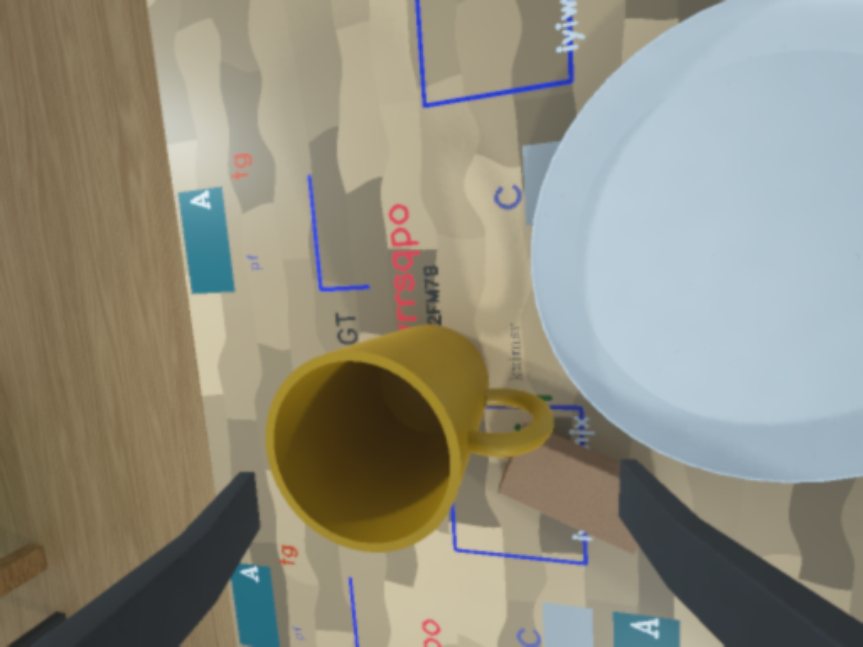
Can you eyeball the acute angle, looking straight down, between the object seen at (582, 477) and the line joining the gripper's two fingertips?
21°
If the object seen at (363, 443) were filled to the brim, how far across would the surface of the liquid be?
8.0cm
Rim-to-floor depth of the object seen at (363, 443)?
11.0cm
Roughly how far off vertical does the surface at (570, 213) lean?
69°
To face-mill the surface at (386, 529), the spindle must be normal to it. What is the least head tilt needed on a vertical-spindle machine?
88°
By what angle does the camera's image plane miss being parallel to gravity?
72°
